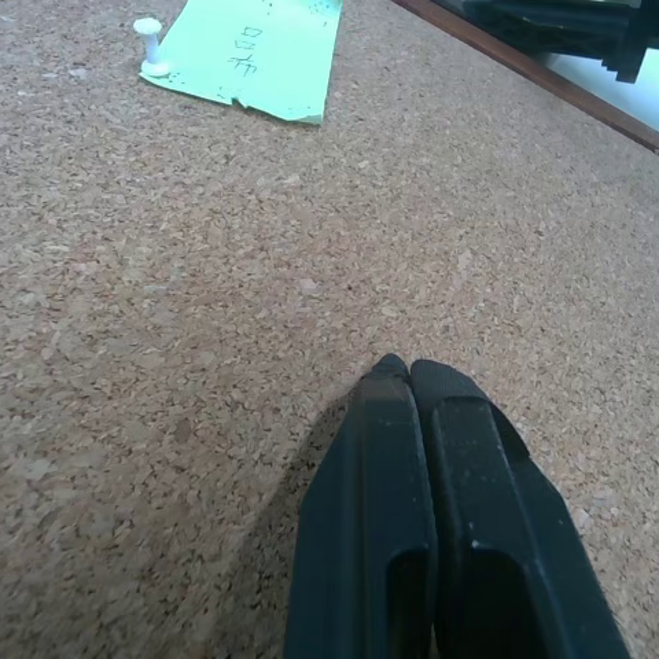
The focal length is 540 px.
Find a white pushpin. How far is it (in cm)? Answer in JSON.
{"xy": [147, 28], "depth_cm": 13.4}
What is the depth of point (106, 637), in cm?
6.8
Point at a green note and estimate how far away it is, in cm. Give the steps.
Position in the image: (257, 54)
Edge pixels: (166, 35), (330, 63)
Apparent span = sqrt((330 - 166)^2 + (63 - 35)^2) = 166 px
Actual span ≈ 5.2 cm
Depth = focal length * actual span / apparent span = 540 * 5.2 / 166 = 16.9 cm
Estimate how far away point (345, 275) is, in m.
0.122
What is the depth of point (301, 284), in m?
0.116
